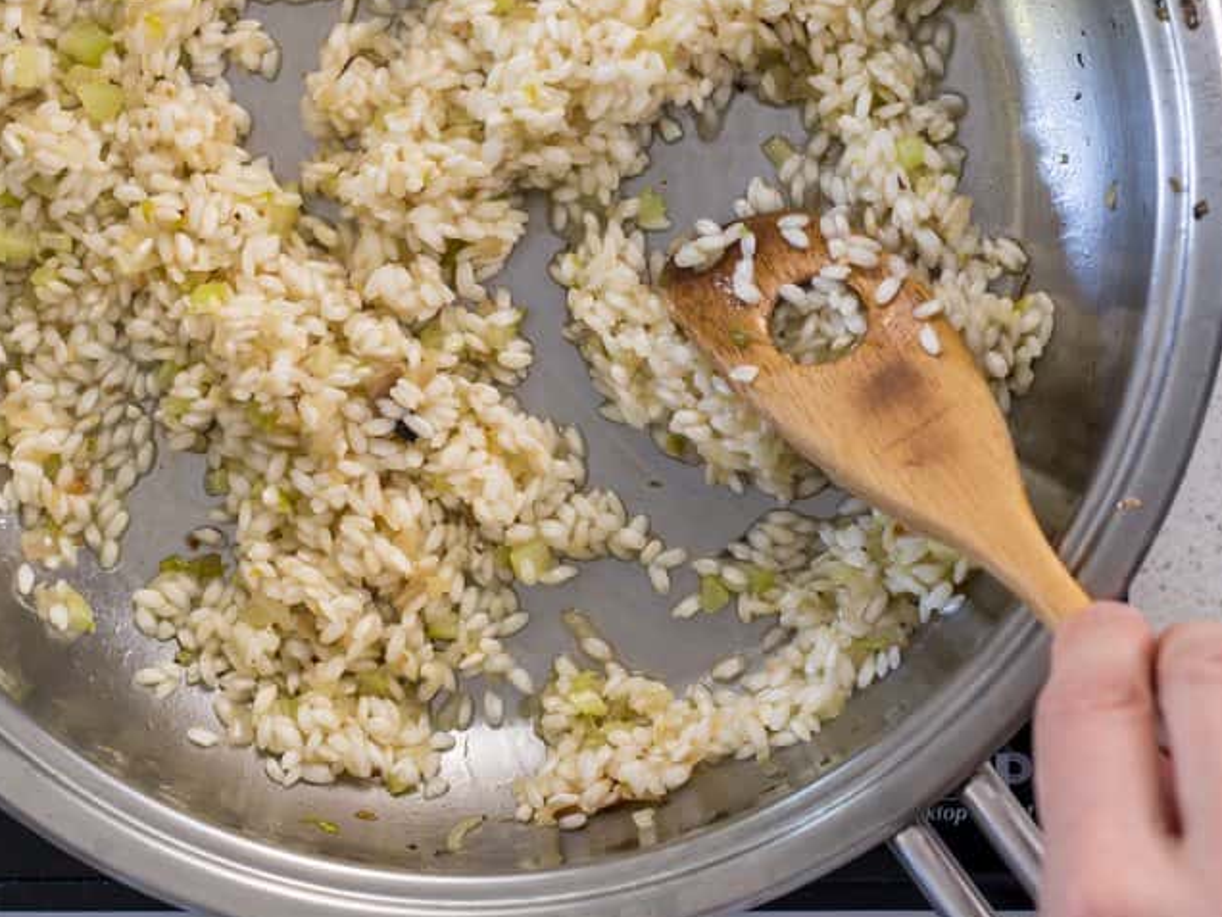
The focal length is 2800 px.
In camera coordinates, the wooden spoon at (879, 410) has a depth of 57.7 cm.
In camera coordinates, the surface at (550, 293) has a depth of 62.7 cm.
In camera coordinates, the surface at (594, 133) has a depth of 61.5 cm.
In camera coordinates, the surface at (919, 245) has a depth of 61.6 cm.
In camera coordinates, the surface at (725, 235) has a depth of 61.1 cm.
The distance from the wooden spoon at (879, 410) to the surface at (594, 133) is 9.3 cm.
